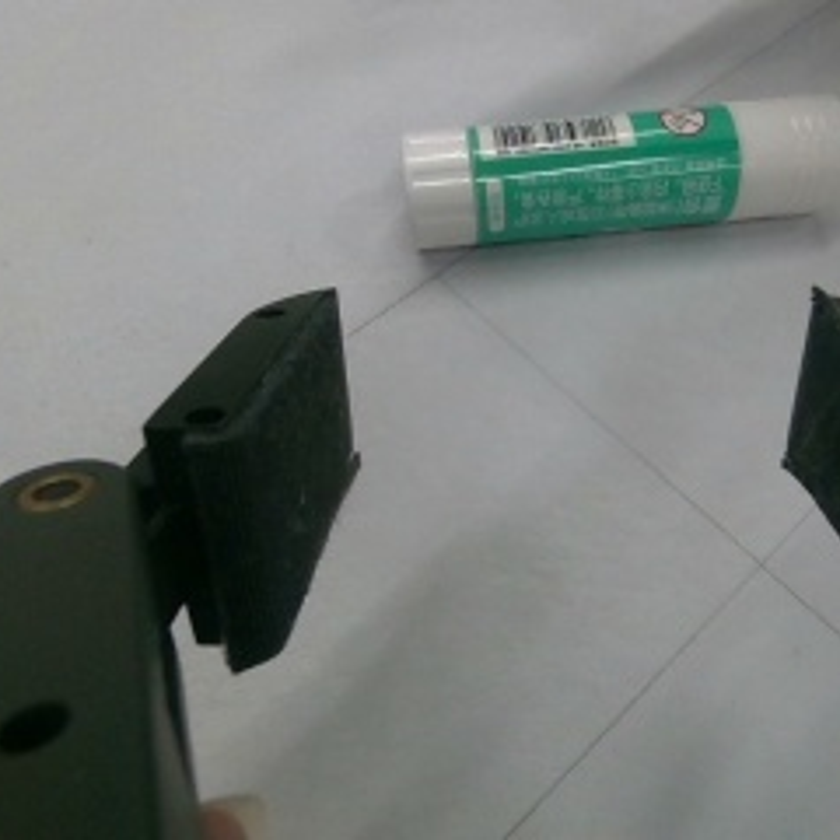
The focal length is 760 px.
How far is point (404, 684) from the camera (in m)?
0.13
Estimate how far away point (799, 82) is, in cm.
20.5
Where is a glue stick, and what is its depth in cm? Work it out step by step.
Position in the image: (628, 166)
Endpoints: (624, 115), (634, 230)
Size in the image = sqrt((634 - 624)**2 + (230 - 115)**2) = 115 px
Physical size ~ 2.4 cm
Distance from the camera = focal length * physical size / size in the image = 760 * 2.4 / 115 = 15.9 cm
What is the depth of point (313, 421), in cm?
9.5
